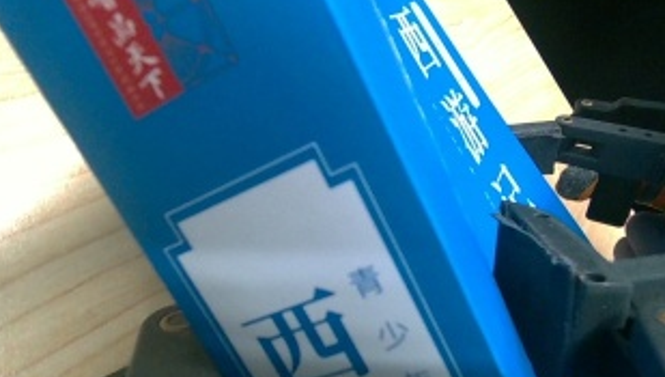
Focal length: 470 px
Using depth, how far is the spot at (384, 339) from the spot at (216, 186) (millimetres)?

27 mm.

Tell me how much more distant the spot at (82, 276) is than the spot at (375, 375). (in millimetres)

51 mm.

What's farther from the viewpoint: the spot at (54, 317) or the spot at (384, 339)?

The spot at (54, 317).

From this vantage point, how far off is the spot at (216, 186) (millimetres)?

54 mm.

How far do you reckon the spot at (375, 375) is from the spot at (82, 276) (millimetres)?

82 mm.

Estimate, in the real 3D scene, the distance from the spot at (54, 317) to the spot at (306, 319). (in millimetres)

74 mm.

